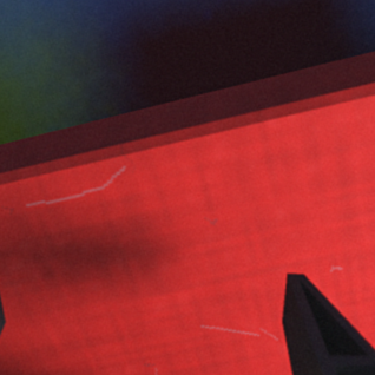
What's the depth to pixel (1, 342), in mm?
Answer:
135 mm
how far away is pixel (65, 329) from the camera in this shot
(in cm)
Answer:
13.3 cm
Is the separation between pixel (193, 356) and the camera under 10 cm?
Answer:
No
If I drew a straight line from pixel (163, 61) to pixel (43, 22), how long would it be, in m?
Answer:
0.169 m
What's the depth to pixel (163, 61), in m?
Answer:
0.720 m
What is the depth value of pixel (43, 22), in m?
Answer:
0.702 m
